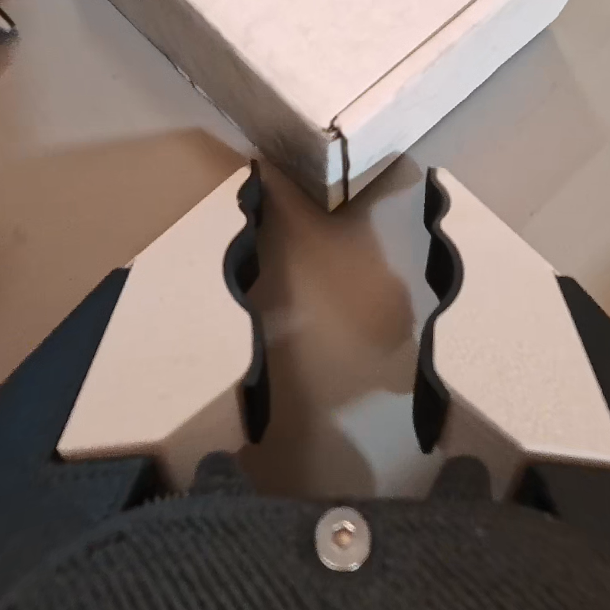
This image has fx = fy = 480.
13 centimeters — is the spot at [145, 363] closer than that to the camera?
Yes.
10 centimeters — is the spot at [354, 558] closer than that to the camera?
Yes.
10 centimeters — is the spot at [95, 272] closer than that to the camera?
No.
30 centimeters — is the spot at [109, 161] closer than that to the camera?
Yes.
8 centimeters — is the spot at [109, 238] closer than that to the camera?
No.
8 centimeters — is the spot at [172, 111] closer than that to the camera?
No.
